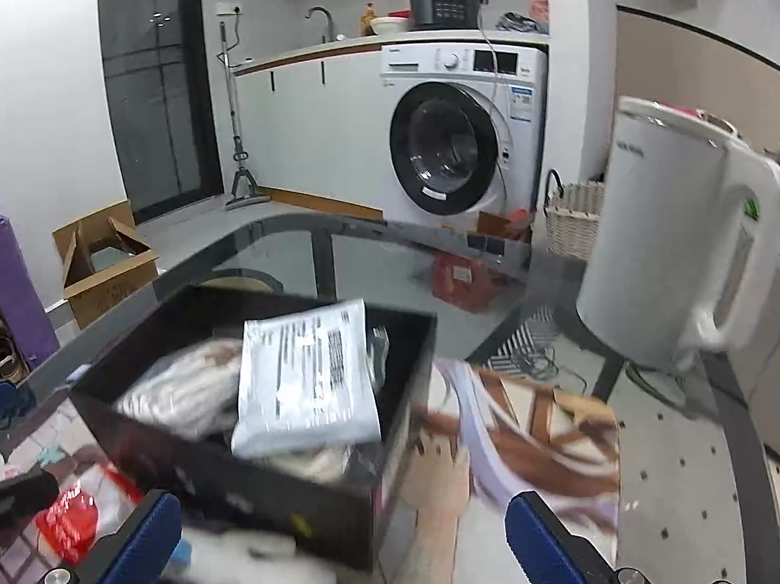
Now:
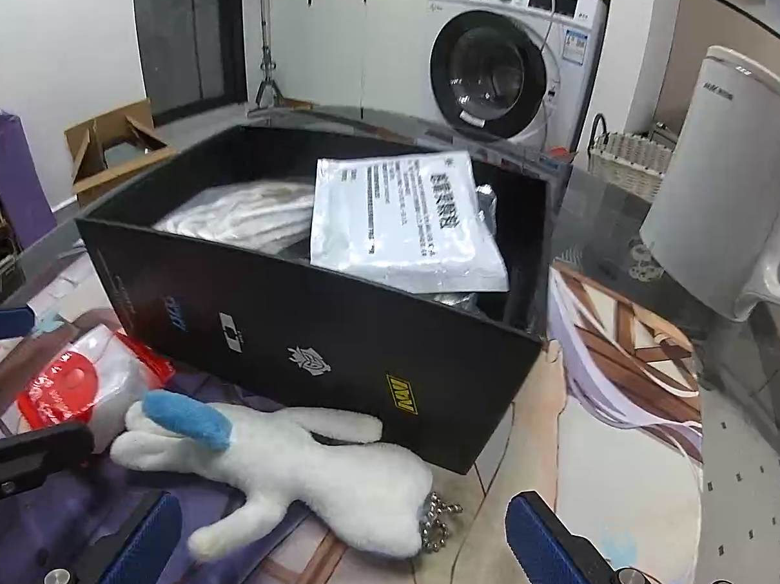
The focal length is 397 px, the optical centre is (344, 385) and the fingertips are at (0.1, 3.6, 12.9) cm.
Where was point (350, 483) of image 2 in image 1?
out of view
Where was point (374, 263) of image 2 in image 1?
[278, 428]
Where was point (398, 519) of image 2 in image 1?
out of view
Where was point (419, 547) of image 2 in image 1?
out of view
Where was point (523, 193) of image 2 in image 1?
[411, 332]
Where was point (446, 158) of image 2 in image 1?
[343, 312]
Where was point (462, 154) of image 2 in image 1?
[357, 302]
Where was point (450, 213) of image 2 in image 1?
[339, 371]
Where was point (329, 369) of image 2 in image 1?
[254, 508]
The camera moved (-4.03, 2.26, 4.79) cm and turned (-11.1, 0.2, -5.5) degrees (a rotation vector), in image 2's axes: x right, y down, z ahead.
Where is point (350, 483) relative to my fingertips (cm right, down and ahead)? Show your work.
Same point in image 1: out of view, so can't triangulate
Estimated depth ≈ 12.1 cm
Right of the camera = (x - centre x) × depth / focal length = (350 - 344) × 12.1 / 397 = 0.2 cm
Down from the camera = (y - centre y) × depth / focal length = (483 - 385) × 12.1 / 397 = 3.0 cm
Offset = (right, down, depth) - fingertips = (0.2, 3.0, 12.1) - (0.1, 3.6, 12.9) = (0.1, -0.6, -0.8) cm
Is that point where the fingertips would close? yes
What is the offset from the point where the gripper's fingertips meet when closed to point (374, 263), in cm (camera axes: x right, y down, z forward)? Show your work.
Same point in image 1: (278, 428)
Lens distortion: small
Corrected for the turn = (278, 428) rotated by (11.1, -0.2, 5.5) degrees = (276, 344)
Disparity in x = 276 - 374 = -98 px
Pixels from centre = 276 - 344 = -68 px
Depth = (focal length × move right - pixels from centre × move ahead) / disparity = (397 × (-4.03) - (-68) × 4.79) / (-98) = (-1599.91 - (-325.72)) / (-98) = -1274.19 / (-98) = 13.0 cm
Right of the camera ≈ 1.0 cm
Down from the camera ≈ -4.2 cm
Offset = (right, down, depth) - fingertips = (1.0, -4.2, 13.0) - (0.1, 3.6, 12.9) = (0.9, -7.8, 0.1) cm
Is that point where the fingertips would close? no
